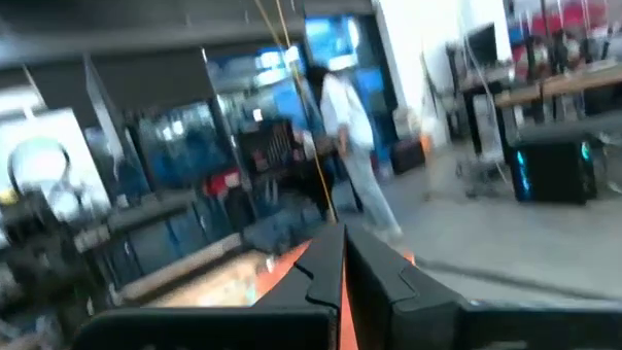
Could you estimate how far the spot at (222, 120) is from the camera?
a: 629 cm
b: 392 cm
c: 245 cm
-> b
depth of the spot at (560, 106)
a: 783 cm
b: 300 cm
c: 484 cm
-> b
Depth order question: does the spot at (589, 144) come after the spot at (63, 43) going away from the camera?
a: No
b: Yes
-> a
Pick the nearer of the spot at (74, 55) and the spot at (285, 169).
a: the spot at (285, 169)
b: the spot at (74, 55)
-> a
